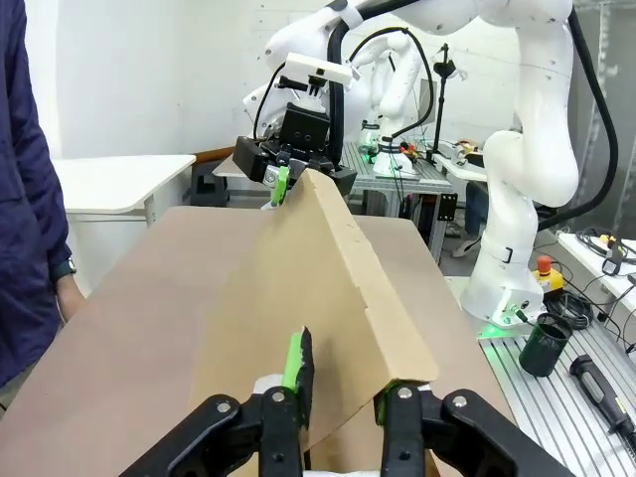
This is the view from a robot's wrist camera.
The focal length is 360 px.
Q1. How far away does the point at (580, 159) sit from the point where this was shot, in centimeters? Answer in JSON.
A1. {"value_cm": 268.2}

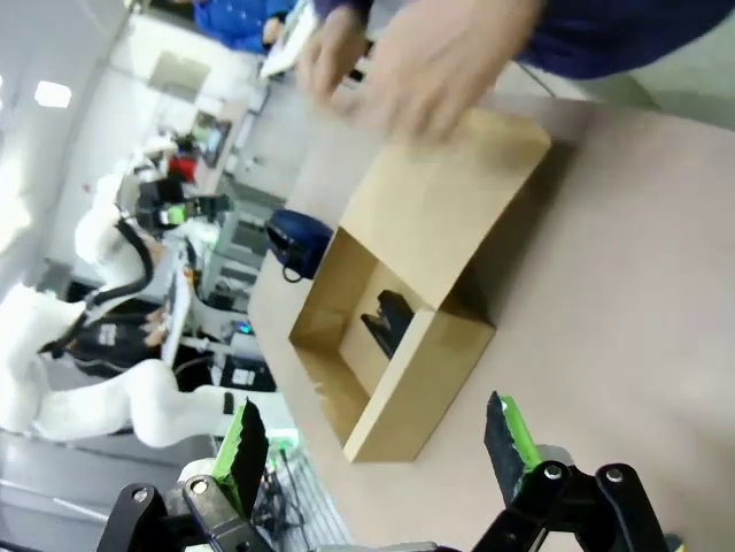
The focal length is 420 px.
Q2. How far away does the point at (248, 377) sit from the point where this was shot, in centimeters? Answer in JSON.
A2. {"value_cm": 232.3}

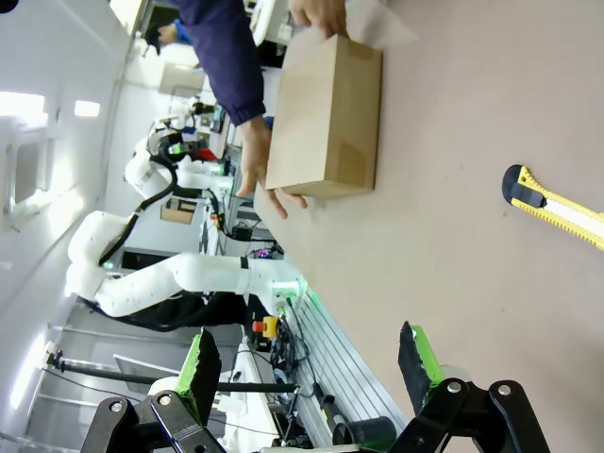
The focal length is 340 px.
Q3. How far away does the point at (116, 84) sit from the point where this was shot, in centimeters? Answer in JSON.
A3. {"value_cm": 465.3}

